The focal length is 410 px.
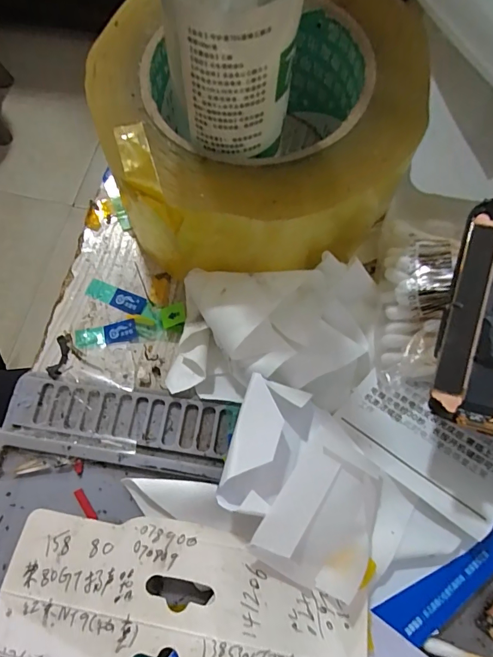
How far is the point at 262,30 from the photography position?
4.78 inches

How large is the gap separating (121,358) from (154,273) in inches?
1.63

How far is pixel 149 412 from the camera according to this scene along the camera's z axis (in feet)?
0.492

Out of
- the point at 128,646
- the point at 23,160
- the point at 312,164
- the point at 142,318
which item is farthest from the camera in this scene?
the point at 23,160

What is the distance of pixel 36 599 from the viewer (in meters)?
0.114

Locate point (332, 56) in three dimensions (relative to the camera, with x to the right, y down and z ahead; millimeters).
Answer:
(32, -104, 191)

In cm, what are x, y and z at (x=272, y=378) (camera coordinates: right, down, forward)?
(0.8, 2.0, 14.7)

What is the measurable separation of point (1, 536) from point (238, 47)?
0.554 ft

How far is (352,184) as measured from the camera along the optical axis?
14.4cm

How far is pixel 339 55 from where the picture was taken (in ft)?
0.619

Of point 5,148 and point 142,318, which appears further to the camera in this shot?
point 5,148

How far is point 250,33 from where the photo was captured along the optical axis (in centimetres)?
12.1

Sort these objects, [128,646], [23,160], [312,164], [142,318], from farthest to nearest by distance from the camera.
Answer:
1. [23,160]
2. [142,318]
3. [312,164]
4. [128,646]

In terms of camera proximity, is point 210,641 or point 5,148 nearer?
point 210,641

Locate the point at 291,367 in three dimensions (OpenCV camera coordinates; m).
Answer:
(0.015, 0.016, 0.150)

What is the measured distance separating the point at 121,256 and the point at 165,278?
0.91 inches

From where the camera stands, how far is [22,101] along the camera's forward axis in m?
1.269

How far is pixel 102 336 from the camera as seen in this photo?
0.554ft

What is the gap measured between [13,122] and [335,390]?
1.413 meters

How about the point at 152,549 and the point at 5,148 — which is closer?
the point at 152,549

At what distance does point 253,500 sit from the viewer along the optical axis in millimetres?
120

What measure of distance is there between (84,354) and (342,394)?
0.342 ft

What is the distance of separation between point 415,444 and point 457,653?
66mm
